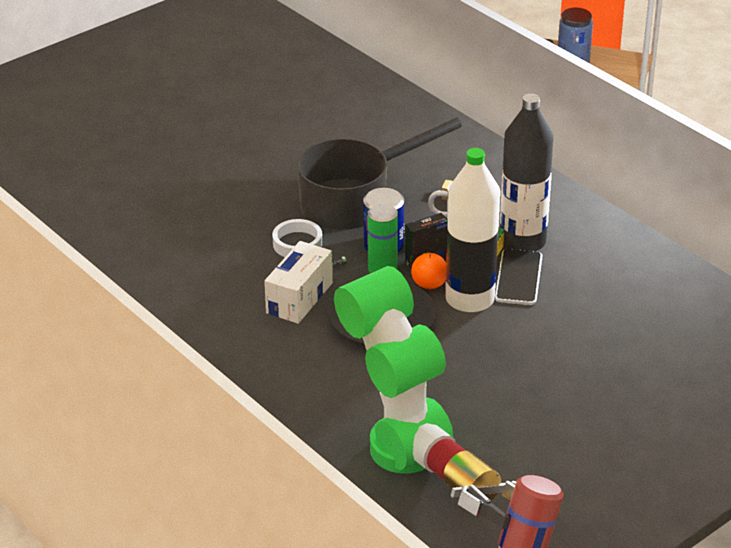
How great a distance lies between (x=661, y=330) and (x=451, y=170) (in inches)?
23.89

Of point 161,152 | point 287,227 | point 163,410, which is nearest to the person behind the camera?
point 163,410

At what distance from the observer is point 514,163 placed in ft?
10.365

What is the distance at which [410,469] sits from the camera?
9.215 feet

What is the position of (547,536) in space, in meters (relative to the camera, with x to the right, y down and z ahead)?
(0.265, 0.383, 2.580)

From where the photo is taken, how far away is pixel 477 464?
8.795ft

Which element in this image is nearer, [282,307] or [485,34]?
[282,307]

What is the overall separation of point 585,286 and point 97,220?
3.063ft

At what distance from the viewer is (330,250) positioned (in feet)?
10.362

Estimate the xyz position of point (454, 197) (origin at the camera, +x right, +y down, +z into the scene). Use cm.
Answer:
(15.2, -13.0, 300.8)

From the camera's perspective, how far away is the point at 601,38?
474.0 cm

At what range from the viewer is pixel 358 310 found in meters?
2.707

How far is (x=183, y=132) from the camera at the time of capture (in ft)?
11.804

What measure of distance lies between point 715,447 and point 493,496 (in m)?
0.410

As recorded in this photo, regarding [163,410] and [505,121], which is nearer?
[163,410]

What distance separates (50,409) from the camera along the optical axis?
3.342m

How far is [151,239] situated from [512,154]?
70.1 centimetres

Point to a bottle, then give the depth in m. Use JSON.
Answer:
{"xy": [472, 236], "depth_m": 3.034}

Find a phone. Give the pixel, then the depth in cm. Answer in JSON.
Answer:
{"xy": [518, 277], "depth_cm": 320.2}
